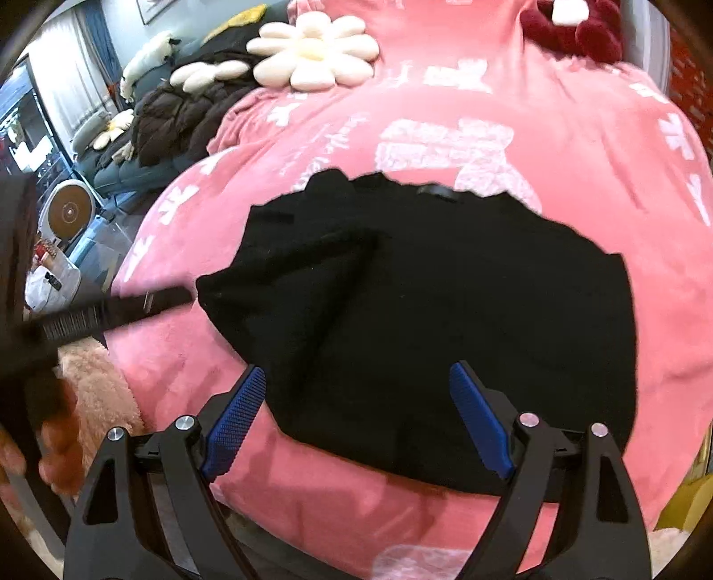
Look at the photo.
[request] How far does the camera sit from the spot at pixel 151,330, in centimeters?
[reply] roughly 27.8 centimeters
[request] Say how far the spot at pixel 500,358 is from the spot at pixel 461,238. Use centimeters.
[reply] roughly 11.4 centimeters
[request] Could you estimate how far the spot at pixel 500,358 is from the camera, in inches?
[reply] roughly 7.0 inches
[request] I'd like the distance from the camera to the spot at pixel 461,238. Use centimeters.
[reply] roughly 23.5 centimeters
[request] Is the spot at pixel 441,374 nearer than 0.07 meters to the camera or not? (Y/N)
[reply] N
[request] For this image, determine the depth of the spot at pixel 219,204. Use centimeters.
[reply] roughly 39.8 centimeters
